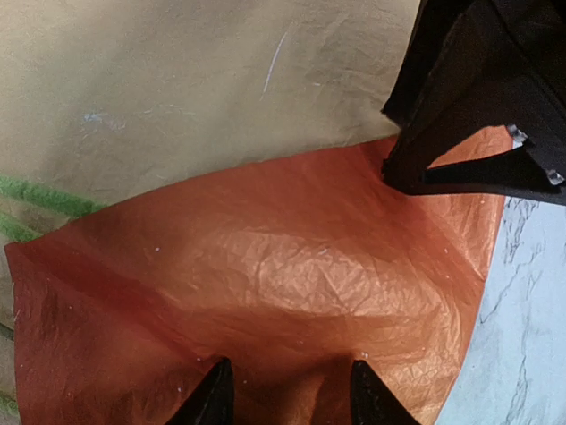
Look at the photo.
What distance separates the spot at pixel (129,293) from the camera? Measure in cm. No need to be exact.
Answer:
9
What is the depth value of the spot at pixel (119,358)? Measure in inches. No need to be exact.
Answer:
3
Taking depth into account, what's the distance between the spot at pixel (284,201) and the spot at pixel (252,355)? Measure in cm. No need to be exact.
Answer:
6
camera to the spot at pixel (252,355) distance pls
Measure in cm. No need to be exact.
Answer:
9
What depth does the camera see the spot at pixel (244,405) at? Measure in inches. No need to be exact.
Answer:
3
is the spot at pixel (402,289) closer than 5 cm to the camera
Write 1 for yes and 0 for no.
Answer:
0
